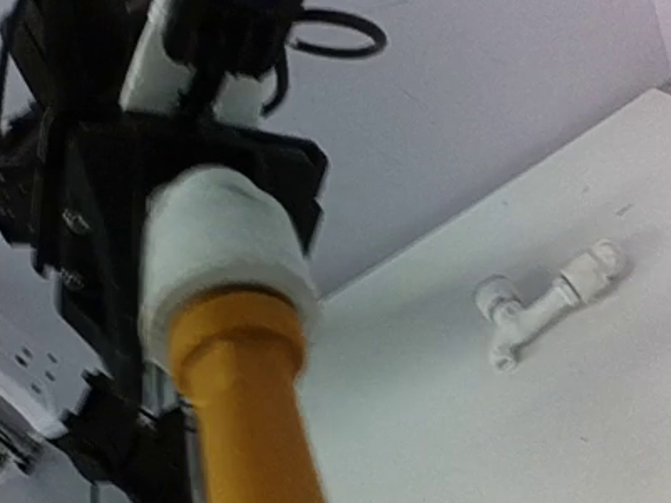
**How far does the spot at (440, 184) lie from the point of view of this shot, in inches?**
Its depth is about 27.3 in.

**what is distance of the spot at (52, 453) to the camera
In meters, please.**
Estimated at 0.670 m.

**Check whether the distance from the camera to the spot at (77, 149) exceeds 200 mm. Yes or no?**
No

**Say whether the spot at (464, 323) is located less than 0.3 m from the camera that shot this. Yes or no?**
No

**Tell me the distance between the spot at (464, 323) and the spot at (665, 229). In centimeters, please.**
~21.9 cm

